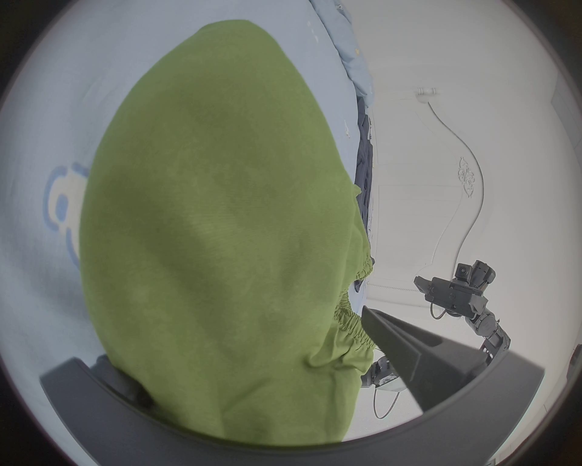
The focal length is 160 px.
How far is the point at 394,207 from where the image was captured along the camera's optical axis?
0.72m

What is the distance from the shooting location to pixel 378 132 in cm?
80.6

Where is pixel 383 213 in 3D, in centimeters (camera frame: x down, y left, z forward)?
(-10.6, -48.7, 75.1)

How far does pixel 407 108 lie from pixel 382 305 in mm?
1217

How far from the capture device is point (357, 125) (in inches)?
17.47

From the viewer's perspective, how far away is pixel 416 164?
2.203 ft

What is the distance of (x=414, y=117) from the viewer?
26.59 inches

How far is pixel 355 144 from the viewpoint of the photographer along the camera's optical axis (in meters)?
0.40

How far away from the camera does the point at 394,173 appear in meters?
0.74

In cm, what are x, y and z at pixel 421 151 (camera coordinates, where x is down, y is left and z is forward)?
(-45.6, -72.7, 65.7)

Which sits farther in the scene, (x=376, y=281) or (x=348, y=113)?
(x=376, y=281)

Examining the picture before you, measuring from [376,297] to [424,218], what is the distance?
18.26 inches

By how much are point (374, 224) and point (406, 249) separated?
211 mm

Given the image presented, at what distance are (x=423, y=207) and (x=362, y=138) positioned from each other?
1.614ft

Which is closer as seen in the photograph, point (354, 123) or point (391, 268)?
point (354, 123)

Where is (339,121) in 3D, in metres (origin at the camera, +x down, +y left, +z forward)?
(-0.226, -0.099, 0.270)

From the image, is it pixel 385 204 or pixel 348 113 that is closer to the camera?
pixel 348 113

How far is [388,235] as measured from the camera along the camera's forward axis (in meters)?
0.72

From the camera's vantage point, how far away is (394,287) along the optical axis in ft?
2.20

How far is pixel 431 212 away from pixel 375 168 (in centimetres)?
39.4

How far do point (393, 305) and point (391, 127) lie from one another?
1.02 m
